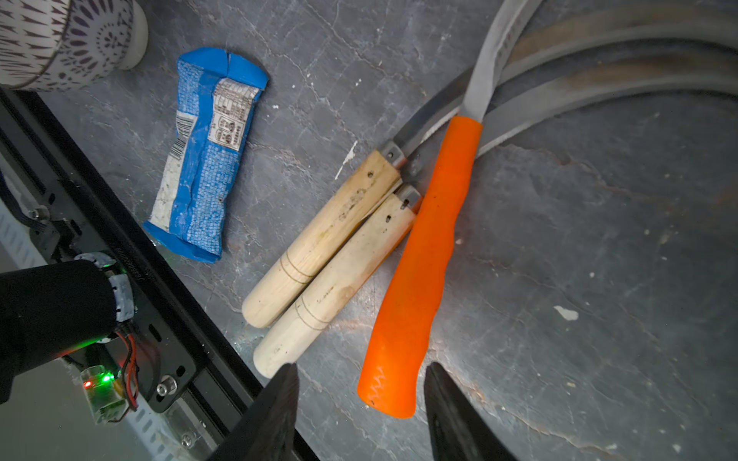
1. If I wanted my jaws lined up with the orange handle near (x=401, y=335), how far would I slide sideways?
right 0.018 m
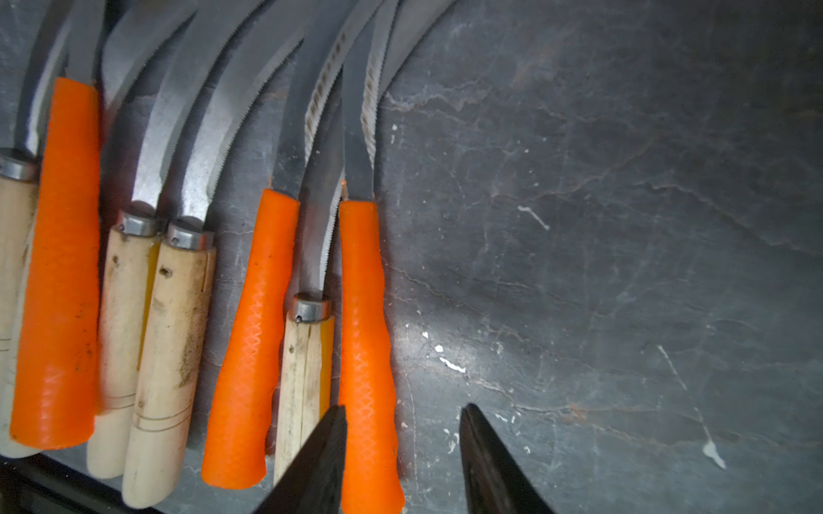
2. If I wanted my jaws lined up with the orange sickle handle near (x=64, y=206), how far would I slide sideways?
left 0.139 m
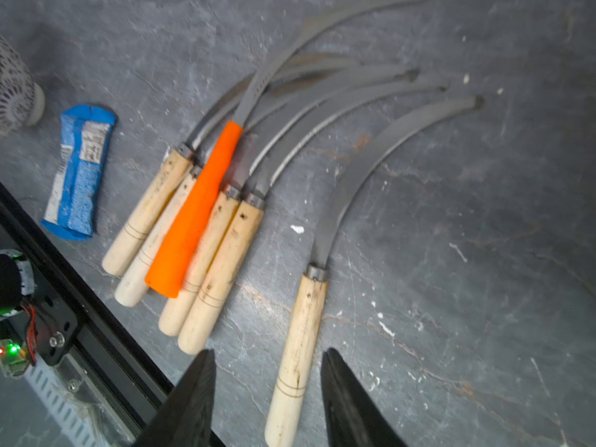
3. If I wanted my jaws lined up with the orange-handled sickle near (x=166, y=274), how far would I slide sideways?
left 0.083 m
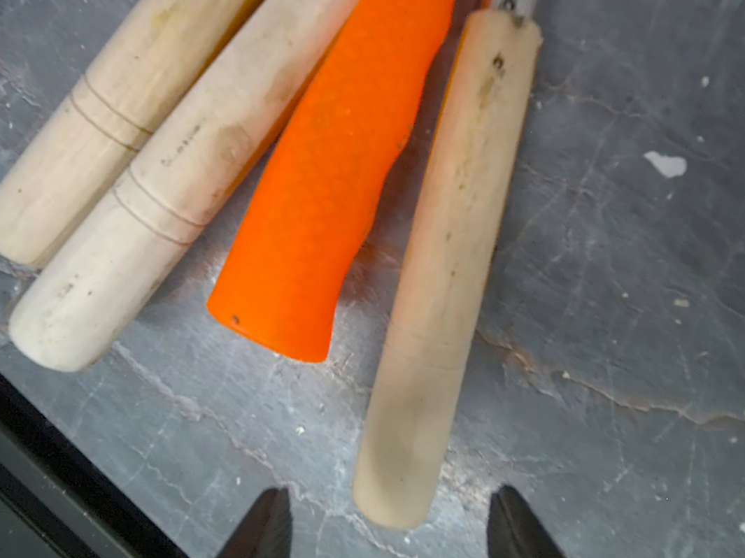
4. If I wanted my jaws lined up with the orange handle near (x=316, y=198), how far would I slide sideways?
left 0.018 m
